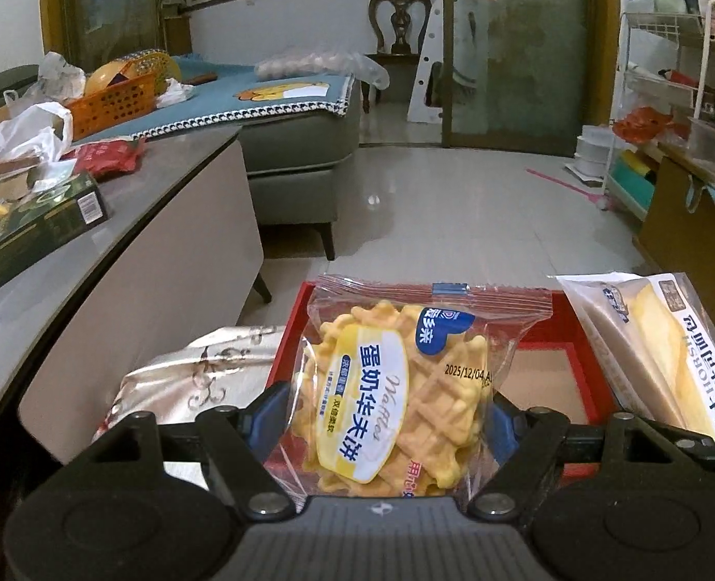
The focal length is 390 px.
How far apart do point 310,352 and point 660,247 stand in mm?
883

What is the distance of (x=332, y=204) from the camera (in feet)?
2.837

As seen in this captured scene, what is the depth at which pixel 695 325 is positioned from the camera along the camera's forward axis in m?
0.130

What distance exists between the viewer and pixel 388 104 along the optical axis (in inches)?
97.36

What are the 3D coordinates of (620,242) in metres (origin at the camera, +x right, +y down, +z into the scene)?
(0.816, -0.156, 0.994)

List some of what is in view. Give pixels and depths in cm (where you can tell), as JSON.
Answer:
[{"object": "red box", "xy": [554, 344], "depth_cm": 35.5}, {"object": "clear waffle packet", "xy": [396, 395]}]

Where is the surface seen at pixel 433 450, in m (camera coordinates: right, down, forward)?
(0.024, 0.051, 0.114)

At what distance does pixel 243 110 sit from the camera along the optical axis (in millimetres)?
712

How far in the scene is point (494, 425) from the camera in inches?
4.37

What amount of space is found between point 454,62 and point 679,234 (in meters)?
1.366

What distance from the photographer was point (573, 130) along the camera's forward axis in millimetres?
1537

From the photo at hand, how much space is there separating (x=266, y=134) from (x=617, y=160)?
109.1 centimetres

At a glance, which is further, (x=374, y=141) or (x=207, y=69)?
(x=374, y=141)

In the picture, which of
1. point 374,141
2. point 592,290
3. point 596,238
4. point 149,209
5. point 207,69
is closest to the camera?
point 592,290

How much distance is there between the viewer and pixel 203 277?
1.776 feet

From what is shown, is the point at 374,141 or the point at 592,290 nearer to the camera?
the point at 592,290

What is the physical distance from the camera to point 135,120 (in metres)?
0.816

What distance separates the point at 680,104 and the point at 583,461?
110.8cm
